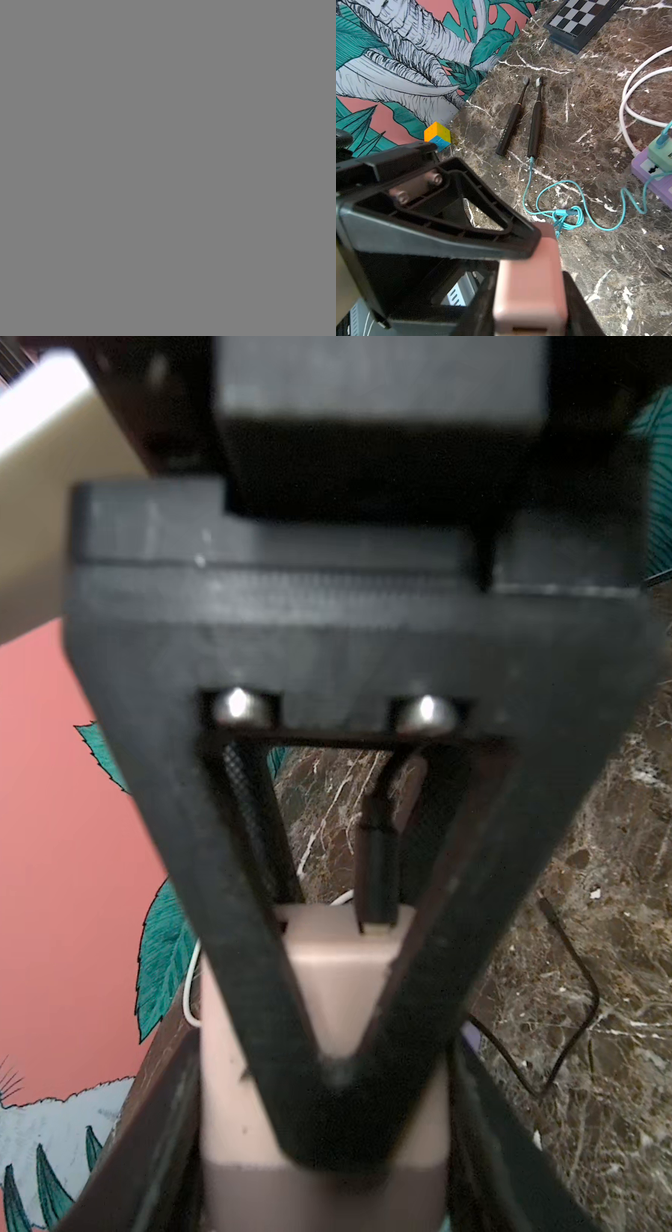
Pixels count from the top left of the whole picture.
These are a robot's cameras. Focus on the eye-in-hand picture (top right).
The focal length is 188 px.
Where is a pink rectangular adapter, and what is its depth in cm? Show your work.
Location: (529, 279)
Edge pixels: (497, 279), (563, 279)
Span in pixels = 563 - 497 = 66 px
Physical span: about 2.6 cm
Depth = focal length * physical span / span in pixels = 188 * 2.6 / 66 = 7.4 cm
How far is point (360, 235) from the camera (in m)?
0.081
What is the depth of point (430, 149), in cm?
12.6
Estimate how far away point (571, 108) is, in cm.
42.7
